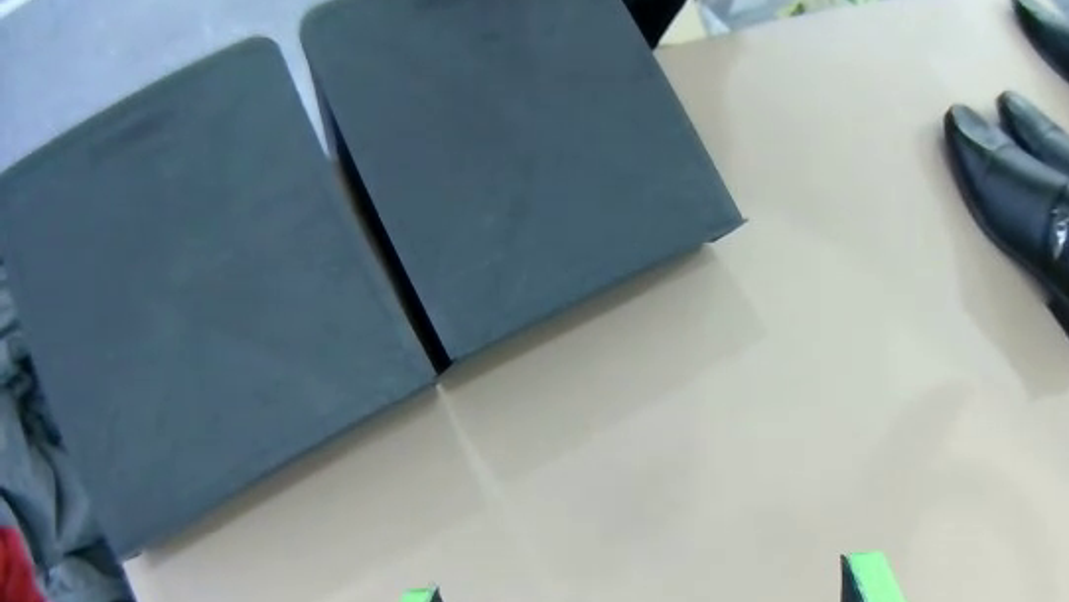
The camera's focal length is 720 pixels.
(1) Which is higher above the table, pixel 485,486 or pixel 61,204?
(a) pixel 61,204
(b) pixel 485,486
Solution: (a)
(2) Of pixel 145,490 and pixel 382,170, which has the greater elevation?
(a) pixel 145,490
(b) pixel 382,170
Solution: (b)
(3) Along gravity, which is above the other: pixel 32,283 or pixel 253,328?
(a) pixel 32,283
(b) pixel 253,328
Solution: (a)
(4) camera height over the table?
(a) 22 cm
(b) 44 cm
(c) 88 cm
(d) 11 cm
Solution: (b)
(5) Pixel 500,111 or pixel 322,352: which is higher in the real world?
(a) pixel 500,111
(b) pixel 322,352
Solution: (a)
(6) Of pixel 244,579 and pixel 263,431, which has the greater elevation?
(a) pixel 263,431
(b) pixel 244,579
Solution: (a)
